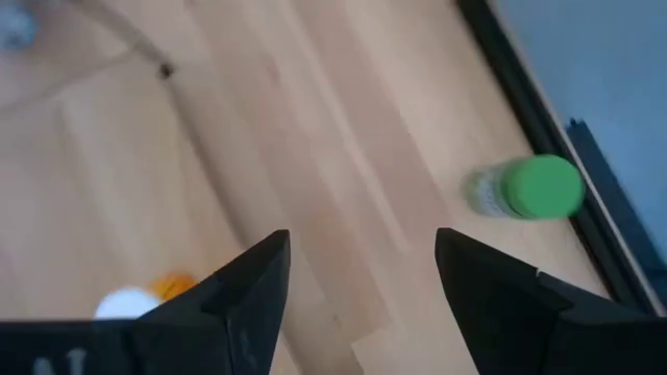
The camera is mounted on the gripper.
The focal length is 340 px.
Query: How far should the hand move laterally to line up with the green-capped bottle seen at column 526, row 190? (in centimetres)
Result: 12.1 centimetres right
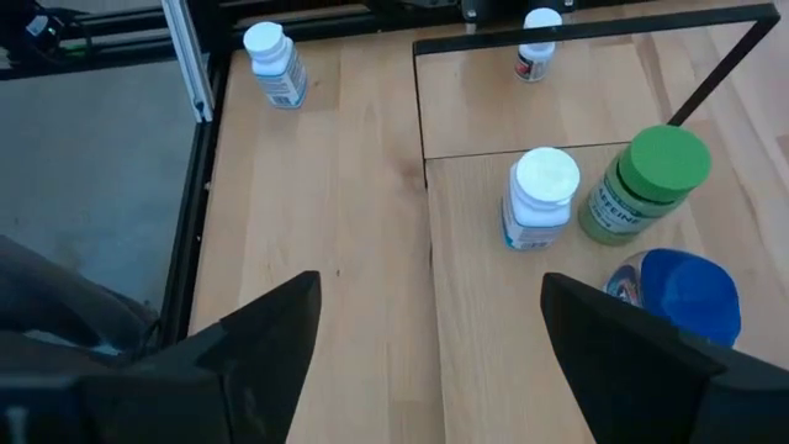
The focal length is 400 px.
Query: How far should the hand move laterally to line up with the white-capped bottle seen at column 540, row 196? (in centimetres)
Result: 8.2 centimetres right
